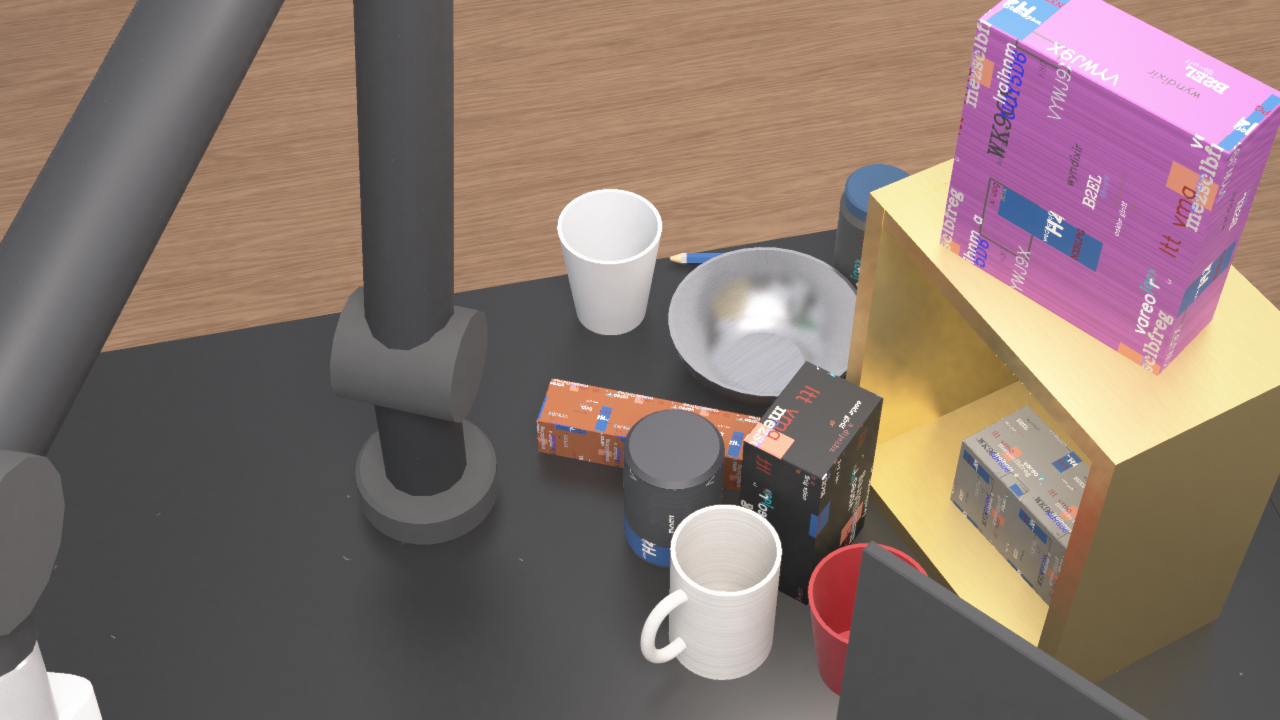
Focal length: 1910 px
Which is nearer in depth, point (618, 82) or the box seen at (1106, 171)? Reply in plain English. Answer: Looks like the box seen at (1106, 171).
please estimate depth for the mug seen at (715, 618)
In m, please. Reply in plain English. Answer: Close to 1.33 meters.
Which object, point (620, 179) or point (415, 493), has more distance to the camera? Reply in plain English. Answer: I think point (620, 179).
